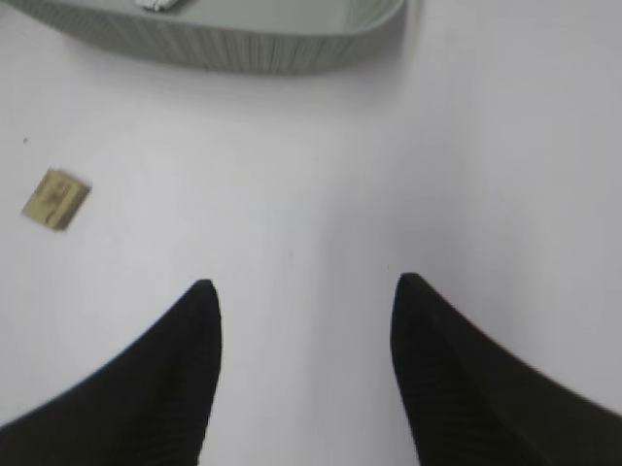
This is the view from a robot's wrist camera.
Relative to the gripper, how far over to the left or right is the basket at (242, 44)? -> left 2.7 cm
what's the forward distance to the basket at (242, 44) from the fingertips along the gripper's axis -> 13.2 cm
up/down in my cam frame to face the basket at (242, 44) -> up
